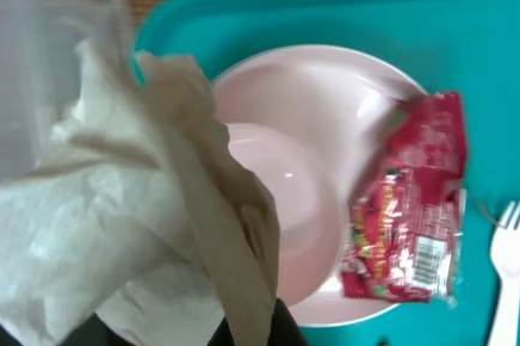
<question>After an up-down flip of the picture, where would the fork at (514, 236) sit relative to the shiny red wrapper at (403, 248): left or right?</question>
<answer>right</answer>
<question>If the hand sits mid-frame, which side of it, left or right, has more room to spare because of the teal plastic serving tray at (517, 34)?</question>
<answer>left</answer>
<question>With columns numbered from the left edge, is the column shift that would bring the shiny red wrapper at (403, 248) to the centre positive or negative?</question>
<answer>negative</answer>
